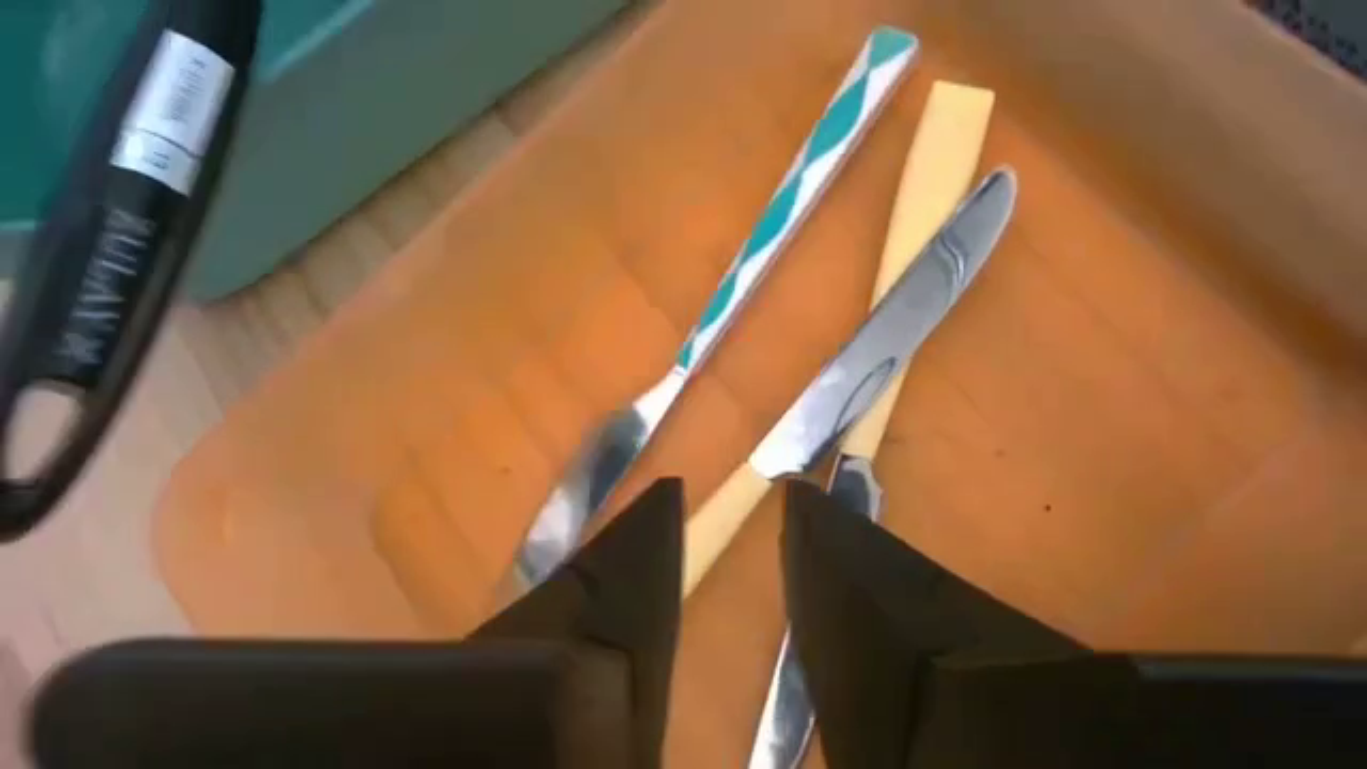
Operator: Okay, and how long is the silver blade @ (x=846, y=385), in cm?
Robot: It comes to about 10.5 centimetres.
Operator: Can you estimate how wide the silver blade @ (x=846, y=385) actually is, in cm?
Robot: It measures about 1.5 centimetres.
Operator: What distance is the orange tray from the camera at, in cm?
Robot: Depth: 18.5 centimetres.
